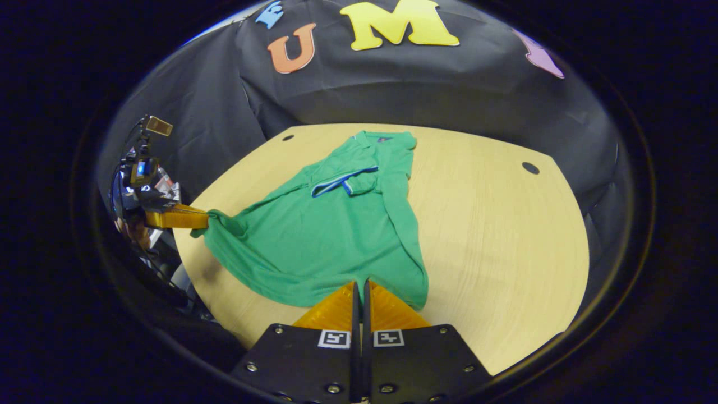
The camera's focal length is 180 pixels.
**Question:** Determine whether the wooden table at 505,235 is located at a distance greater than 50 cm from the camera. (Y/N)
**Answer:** N

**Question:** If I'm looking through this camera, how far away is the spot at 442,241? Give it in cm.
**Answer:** 23.3 cm

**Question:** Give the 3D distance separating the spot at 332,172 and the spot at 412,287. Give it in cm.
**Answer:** 29.4 cm

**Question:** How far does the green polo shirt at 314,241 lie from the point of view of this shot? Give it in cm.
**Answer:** 26.8 cm

